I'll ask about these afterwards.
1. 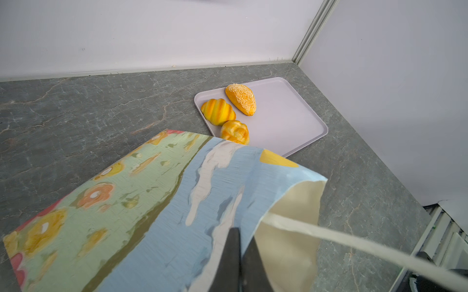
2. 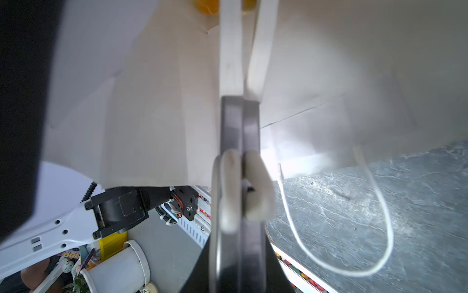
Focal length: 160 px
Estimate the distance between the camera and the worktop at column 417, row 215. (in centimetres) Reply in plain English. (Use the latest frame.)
Seen from the camera, the worktop at column 417, row 215 lies at a depth of 16.0 cm.
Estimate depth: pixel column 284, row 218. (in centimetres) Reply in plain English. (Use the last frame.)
As far as I can tell, pixel column 284, row 218 is 24.4 cm from the camera.
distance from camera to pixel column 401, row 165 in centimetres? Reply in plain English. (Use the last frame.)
Looking through the camera, pixel column 401, row 165 is about 16.1 cm away.
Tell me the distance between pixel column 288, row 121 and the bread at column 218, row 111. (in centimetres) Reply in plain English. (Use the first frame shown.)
The Euclidean distance from pixel column 288, row 121 to the bread at column 218, row 111 measures 24.1 cm.
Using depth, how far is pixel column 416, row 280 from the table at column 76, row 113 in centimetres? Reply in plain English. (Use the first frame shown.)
The Euclidean distance from pixel column 416, row 280 to the table at column 76, row 113 measures 81.8 cm.
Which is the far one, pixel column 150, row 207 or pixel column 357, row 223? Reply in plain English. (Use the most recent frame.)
Comparing how far pixel column 150, row 207 and pixel column 357, row 223 are from the camera, the farther is pixel column 150, row 207.
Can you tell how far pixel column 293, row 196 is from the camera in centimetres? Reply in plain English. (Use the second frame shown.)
The depth of pixel column 293, row 196 is 23.0 cm.
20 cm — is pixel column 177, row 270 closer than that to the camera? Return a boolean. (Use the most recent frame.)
false
